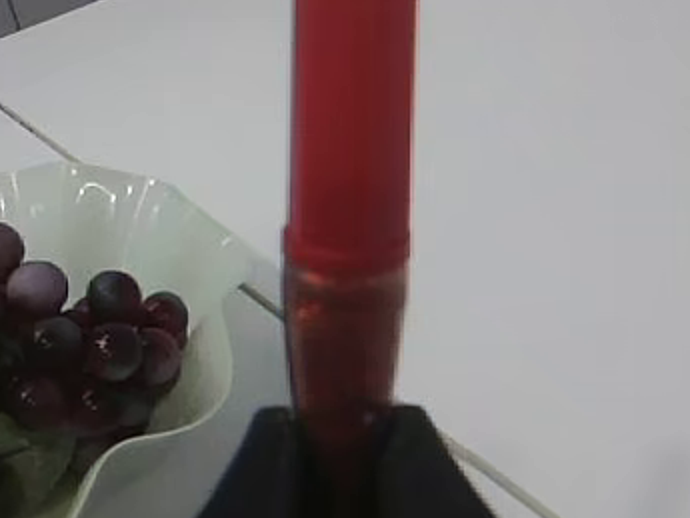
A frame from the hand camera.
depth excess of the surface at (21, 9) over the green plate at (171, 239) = 66.1 cm
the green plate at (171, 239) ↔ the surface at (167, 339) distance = 8.7 cm
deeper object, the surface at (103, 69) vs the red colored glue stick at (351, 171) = The surface at (103, 69)
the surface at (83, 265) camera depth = 43.7 cm
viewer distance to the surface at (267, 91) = 60.0 cm
